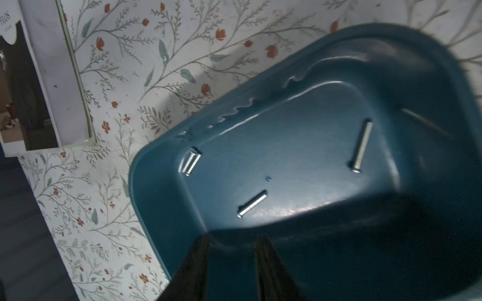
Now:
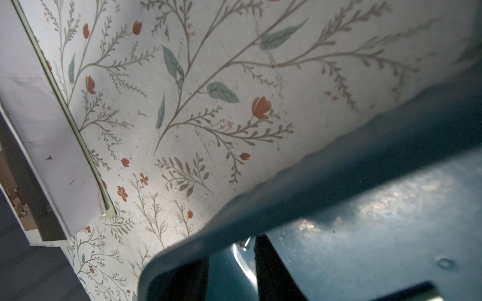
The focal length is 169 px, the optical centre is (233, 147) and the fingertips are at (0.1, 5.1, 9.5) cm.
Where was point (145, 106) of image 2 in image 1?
[140, 70]
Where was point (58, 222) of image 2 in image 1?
[54, 133]
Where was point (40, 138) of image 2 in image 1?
[51, 70]
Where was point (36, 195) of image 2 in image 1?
[35, 110]
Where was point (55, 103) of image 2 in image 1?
[65, 47]
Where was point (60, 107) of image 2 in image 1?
[67, 51]
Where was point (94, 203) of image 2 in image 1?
[82, 128]
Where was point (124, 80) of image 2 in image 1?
[128, 49]
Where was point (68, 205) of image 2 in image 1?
[64, 123]
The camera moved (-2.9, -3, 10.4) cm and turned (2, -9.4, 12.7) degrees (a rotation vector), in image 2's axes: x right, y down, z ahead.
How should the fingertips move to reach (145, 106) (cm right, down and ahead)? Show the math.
Same point in image 1: (140, 70)
Lens distortion: small, but non-square pixels can throw off triangulation
Depth by eye ≈ 14.6 cm
Right of the camera ≈ -7.6 cm
Down from the camera ≈ -3.3 cm
From the fingertips = (right, down, depth) − fingertips = (-7.6, -3.3, 14.6) − (0.1, 5.1, 9.5) = (-7.7, -8.4, 5.1) cm
Between the fingers? no
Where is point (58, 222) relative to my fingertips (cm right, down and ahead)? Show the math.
Same point in image 1: (54, 133)
Lens distortion: small, but non-square pixels can throw off triangulation
Depth by eye ≈ 16.8 cm
Right of the camera ≈ -17.4 cm
Down from the camera ≈ 7.0 cm
From the fingertips = (right, down, depth) − fingertips = (-17.4, 7.0, 16.8) − (0.1, 5.1, 9.5) = (-17.5, 1.9, 7.3) cm
Between the fingers? no
